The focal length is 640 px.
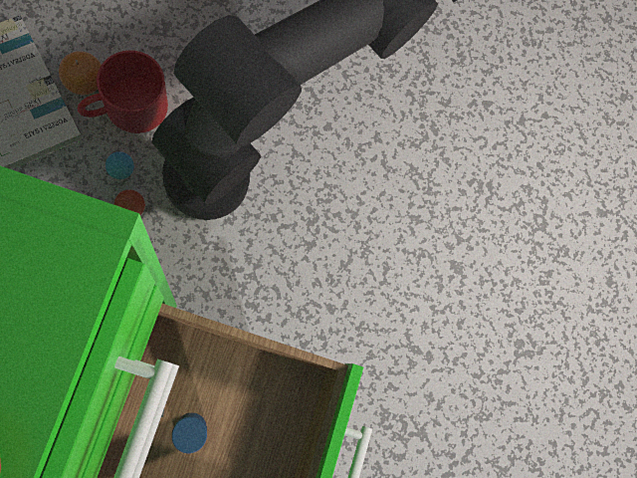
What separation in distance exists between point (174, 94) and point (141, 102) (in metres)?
0.051

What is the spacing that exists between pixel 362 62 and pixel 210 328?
58.6 cm

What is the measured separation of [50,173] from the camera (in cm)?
91.1

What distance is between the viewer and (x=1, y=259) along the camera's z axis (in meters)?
0.367

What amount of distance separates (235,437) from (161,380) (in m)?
0.268

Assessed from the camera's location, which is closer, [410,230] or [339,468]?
[339,468]

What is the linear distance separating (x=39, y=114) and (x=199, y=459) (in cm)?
55.1

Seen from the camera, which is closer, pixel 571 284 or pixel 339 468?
pixel 339 468

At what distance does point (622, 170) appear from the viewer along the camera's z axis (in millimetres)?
1074

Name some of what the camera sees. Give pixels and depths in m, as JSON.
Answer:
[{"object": "mug", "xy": [129, 91], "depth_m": 0.952}, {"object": "ball", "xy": [130, 201], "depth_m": 0.880}, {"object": "cylinder", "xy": [189, 433], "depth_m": 0.587}]

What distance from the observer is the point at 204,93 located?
2.196ft

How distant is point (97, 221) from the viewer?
380 mm

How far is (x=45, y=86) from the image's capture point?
2.996 feet

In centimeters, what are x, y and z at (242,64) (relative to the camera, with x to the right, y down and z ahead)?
(-7.9, -18.0, 65.5)

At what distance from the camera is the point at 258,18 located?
1.018 metres

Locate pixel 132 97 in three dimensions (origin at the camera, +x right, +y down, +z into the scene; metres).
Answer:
(-0.279, -0.213, 0.951)

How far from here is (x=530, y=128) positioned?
1.061m
